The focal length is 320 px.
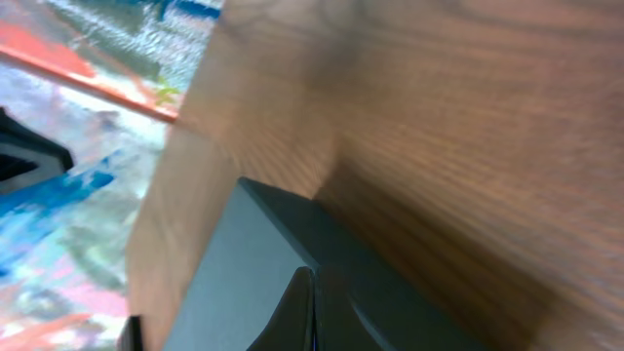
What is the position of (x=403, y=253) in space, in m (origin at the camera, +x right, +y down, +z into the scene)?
(0.066, 0.055, 0.220)

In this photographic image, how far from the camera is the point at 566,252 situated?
0.15 m

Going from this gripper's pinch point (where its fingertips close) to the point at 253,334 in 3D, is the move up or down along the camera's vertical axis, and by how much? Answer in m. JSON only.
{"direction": "down", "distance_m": 0.061}

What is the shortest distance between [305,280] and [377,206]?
0.17 meters

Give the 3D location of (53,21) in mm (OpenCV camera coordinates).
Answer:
(-573, -340, 702)

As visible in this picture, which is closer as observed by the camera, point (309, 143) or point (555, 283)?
point (555, 283)

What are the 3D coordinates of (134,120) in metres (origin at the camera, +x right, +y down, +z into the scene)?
(-0.473, -0.145, 0.851)

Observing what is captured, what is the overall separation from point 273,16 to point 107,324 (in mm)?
1085

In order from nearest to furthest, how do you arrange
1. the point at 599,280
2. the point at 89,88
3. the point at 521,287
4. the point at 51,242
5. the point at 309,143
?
the point at 599,280
the point at 521,287
the point at 309,143
the point at 89,88
the point at 51,242

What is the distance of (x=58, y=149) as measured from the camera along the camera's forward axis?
216 mm

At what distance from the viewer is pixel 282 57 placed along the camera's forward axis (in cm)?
45.4

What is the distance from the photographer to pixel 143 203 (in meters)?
0.88

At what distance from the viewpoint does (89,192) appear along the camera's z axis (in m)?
0.86

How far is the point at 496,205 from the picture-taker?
0.598 ft

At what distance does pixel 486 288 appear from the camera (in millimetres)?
175

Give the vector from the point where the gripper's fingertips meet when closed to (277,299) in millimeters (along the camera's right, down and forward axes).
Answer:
(-18, 37, 85)

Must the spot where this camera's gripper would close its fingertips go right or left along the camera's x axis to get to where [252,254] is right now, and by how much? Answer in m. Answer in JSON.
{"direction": "left", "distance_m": 0.038}

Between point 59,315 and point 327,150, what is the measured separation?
3.552 ft

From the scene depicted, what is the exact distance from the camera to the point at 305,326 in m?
0.07

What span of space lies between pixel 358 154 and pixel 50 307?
3.611ft

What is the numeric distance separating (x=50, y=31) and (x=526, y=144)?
93.3cm

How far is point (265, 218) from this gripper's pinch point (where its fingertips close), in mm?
124

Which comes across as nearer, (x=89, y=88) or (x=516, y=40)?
(x=516, y=40)

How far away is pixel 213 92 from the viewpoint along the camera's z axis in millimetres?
670

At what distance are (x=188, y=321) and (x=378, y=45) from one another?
29.8 cm

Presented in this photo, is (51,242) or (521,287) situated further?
(51,242)

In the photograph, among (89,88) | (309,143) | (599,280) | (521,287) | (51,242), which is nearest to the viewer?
(599,280)
